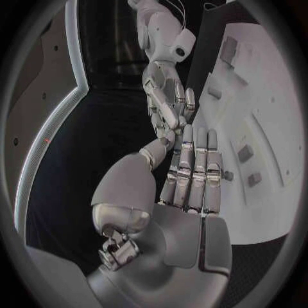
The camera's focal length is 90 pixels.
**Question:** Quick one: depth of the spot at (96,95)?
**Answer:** 1246 mm

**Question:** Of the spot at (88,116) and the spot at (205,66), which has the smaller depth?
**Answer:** the spot at (205,66)

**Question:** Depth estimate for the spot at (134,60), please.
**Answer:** 963 mm

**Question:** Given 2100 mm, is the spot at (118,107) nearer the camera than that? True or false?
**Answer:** true

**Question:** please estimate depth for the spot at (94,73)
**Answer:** 1074 mm

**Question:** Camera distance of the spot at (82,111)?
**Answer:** 1042 mm

